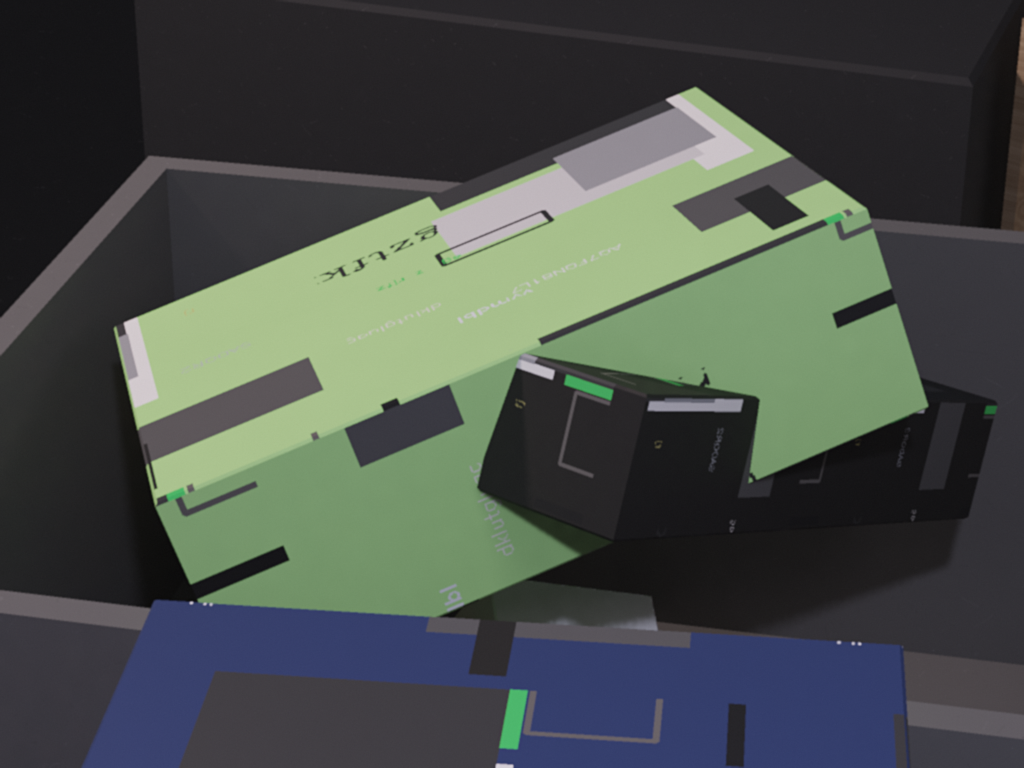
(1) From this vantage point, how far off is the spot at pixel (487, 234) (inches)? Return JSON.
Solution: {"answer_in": 29.1}
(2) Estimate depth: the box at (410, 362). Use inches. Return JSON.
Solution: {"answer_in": 26.3}
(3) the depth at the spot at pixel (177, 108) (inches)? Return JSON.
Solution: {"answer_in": 67.0}
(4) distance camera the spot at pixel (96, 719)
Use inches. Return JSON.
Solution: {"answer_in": 25.1}
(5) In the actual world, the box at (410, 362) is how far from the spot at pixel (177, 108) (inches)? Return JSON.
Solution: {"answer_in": 42.1}
